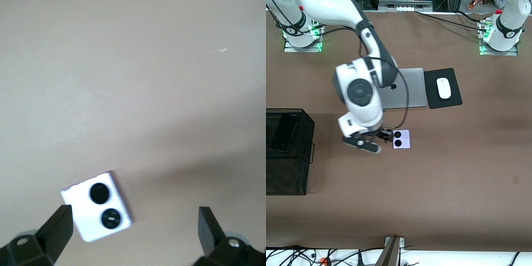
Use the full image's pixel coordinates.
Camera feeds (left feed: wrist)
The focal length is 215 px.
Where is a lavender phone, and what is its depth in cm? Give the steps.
Location: (98, 213)
Opposite edges: (86, 180), (109, 234)
Size in pixels = √((109 − 86)² + (234 − 180)²) = 59 px
Physical size ≈ 8.5 cm
Distance = focal length × physical size / size in pixels = 215 × 8.5 / 59 = 31.0 cm
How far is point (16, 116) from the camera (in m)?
0.305
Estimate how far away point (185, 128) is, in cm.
30.3
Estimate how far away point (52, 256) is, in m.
0.120
